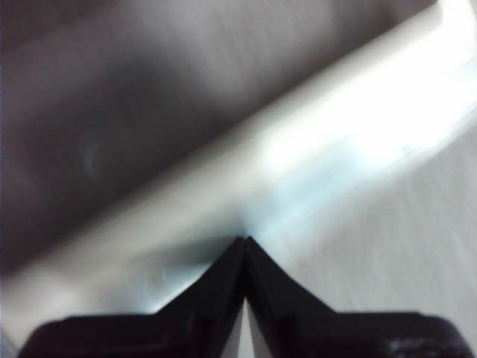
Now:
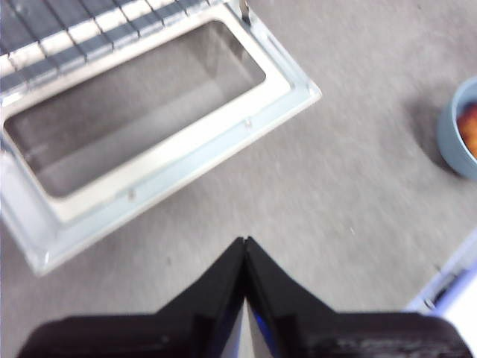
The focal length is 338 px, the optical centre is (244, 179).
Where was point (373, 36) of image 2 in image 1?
out of view
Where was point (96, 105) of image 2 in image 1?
[94, 46]
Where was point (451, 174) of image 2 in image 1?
out of view
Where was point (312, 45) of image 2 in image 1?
out of view
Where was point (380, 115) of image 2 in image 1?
out of view
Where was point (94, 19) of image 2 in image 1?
out of view
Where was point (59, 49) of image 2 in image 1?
out of view
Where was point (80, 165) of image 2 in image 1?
[63, 177]
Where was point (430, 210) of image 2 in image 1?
out of view
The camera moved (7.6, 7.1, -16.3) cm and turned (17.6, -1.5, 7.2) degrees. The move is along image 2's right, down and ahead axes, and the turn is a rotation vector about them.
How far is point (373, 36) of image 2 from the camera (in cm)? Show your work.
Same point in image 1: out of view, so can't triangulate
Depth by eye: about 42.8 cm
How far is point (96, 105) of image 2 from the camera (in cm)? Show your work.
Same point in image 1: (94, 46)
Lens distortion: small
Without the rotation = (94, 46) rotated by (-17.6, 1.5, -7.2) degrees = (105, 174)
Parallax in y = 174 - 105 = 69 px
Pixels from centre = 174 - 179 = -5 px
Depth = (focal length * move down - pixels from centre * move ahead) / parallax = (338 * 7.1 - (-5) * (-16.3)) / 69 = (2399.8 - 81.5) / 69 = 2318.3 / 69 = 33.6 cm
